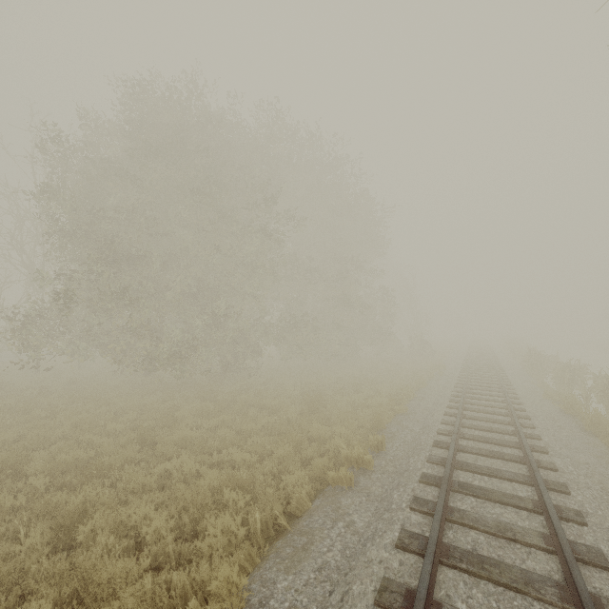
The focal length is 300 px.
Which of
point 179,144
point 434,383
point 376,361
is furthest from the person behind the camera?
point 376,361

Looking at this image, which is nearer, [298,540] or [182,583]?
[182,583]

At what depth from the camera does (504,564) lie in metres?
3.92

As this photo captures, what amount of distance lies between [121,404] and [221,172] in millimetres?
11925

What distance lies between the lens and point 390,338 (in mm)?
26109

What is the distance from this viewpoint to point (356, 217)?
26.0m

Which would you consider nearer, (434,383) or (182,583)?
(182,583)

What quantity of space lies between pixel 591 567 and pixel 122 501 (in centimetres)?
770

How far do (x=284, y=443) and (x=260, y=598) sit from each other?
4.49m

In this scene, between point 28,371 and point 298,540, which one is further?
point 28,371

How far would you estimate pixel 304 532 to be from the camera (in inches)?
189

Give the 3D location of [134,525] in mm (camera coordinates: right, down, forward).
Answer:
(-3051, 3973, 5469)

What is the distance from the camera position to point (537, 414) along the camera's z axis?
1068cm

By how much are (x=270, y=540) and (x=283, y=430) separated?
13.4 ft

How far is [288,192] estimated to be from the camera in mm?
23016

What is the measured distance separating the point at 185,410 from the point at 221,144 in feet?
51.7

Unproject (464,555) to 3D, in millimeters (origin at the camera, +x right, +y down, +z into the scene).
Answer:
(2143, 3352, 4070)

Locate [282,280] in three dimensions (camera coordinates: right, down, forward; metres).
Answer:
(-1.54, -1.67, 20.97)

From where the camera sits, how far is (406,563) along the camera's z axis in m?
3.99

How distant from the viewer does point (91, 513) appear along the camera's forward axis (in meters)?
5.30

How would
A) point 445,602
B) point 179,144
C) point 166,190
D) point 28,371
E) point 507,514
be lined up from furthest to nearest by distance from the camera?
1. point 28,371
2. point 166,190
3. point 179,144
4. point 507,514
5. point 445,602

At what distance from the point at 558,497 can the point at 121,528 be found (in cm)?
774

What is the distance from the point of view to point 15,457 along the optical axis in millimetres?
6805
